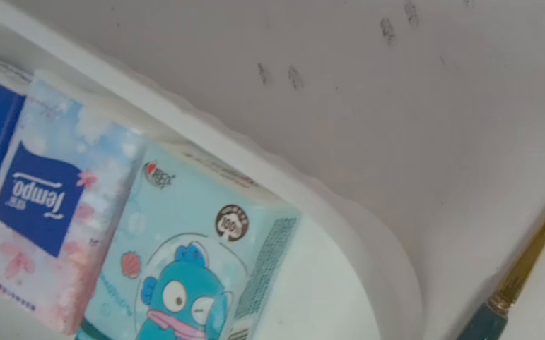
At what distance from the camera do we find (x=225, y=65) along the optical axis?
20.4 centimetres

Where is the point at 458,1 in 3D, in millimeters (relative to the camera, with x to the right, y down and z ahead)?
(67, -57, 161)

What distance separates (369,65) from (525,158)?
6.6cm

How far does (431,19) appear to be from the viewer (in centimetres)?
16.5

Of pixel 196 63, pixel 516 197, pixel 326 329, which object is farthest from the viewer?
pixel 196 63

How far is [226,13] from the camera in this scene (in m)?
0.20

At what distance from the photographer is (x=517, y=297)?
0.486ft

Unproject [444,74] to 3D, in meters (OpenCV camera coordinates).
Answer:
(0.063, -0.033, 0.163)

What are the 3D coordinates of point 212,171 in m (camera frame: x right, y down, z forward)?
(-0.017, 0.001, 0.169)

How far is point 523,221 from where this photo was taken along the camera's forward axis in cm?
14.9

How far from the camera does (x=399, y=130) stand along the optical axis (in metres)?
0.17

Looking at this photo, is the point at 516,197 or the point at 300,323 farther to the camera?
the point at 300,323

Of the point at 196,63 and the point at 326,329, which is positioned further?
the point at 196,63

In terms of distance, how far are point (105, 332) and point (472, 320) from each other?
12.8 cm

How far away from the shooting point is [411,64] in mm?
169

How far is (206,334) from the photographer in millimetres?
167

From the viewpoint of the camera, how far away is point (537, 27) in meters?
0.15

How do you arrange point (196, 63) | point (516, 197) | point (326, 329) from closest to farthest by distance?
1. point (516, 197)
2. point (326, 329)
3. point (196, 63)

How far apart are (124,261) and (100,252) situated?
13 millimetres

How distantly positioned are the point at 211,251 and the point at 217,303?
0.053 ft

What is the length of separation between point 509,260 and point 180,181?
11.5cm

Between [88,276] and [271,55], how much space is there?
0.10 m
